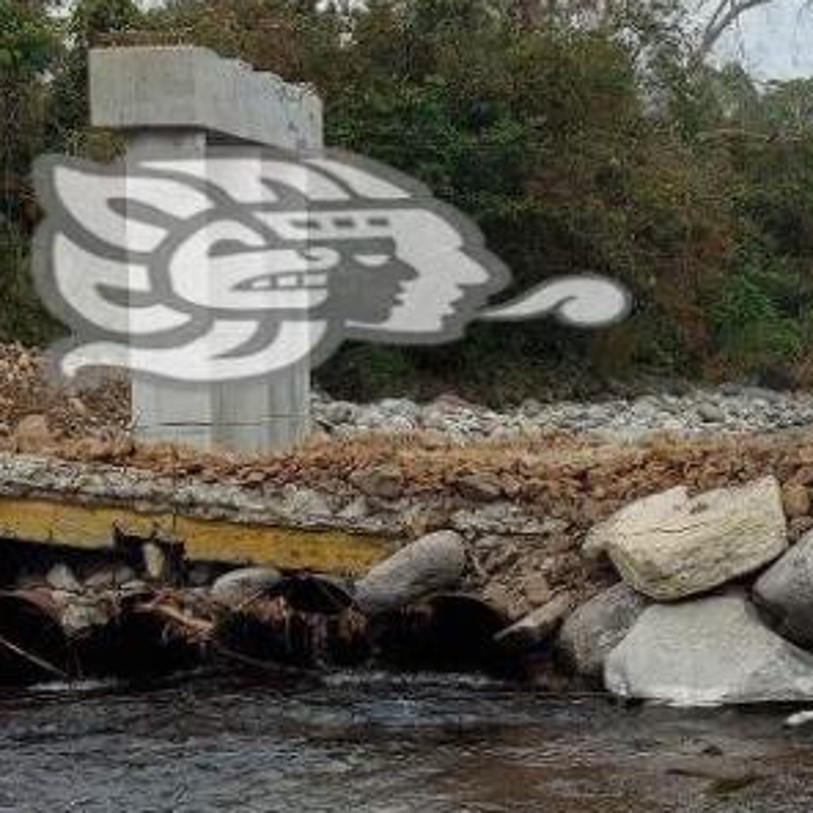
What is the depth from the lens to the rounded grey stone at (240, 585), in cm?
966.4
